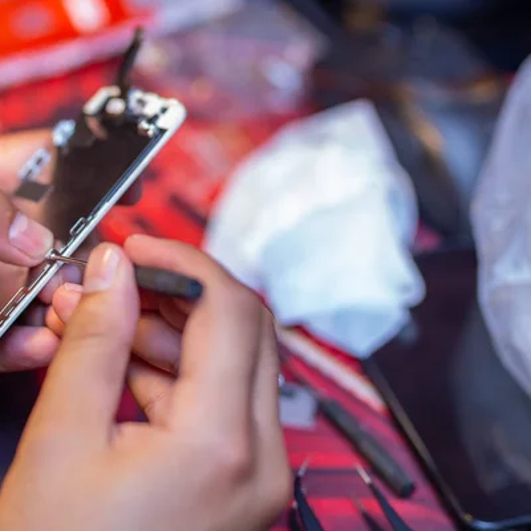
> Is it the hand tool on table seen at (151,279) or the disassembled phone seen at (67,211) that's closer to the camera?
The hand tool on table
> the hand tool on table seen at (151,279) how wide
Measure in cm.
0.7 centimeters
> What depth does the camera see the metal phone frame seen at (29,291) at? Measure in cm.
36.6 centimeters
